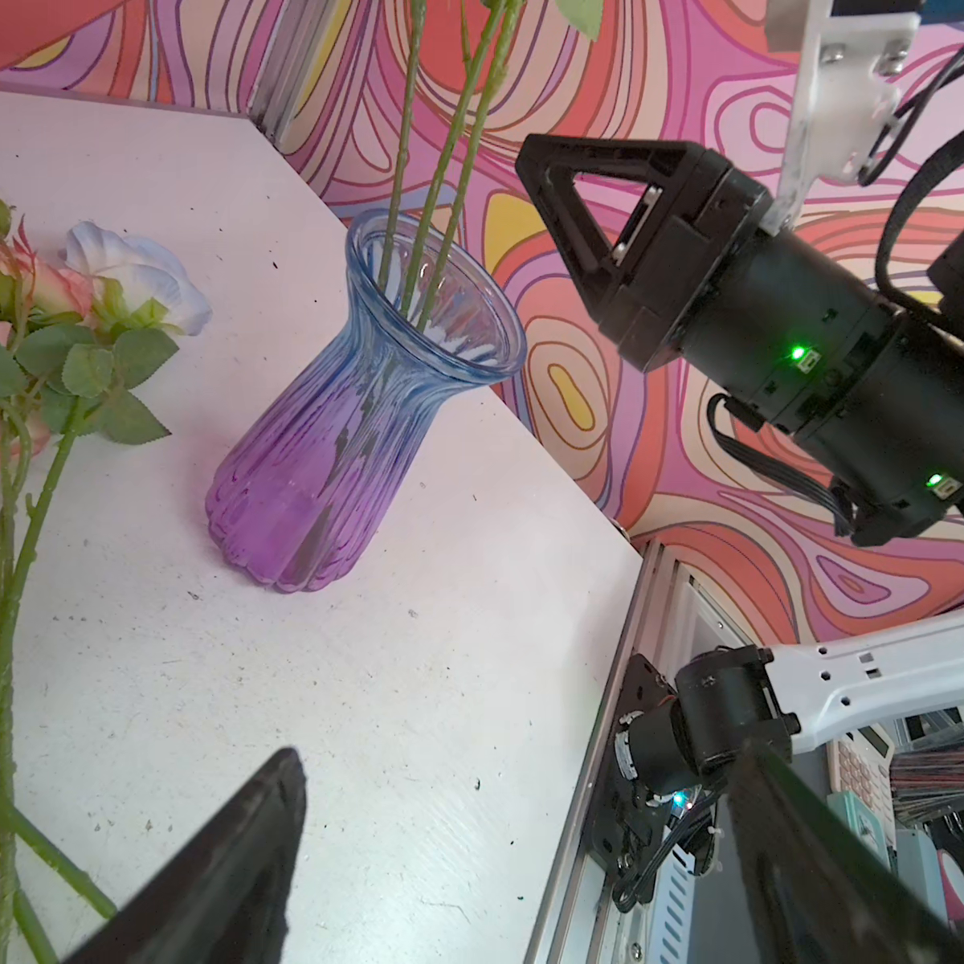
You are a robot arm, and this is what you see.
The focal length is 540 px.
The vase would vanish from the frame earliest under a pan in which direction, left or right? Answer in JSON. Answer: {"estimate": "right"}
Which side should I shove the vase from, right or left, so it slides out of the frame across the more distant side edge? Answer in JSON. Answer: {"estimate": "left"}
